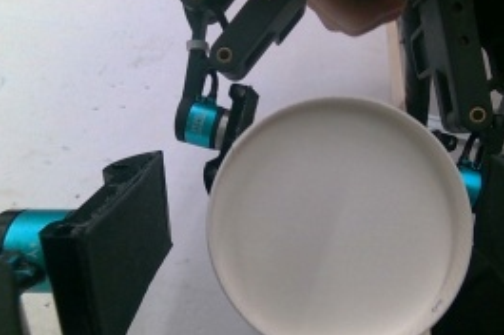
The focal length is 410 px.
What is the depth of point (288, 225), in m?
0.082
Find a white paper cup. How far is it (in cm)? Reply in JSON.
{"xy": [339, 219], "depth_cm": 8.3}
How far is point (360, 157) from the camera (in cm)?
8.3
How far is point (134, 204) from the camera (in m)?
0.087
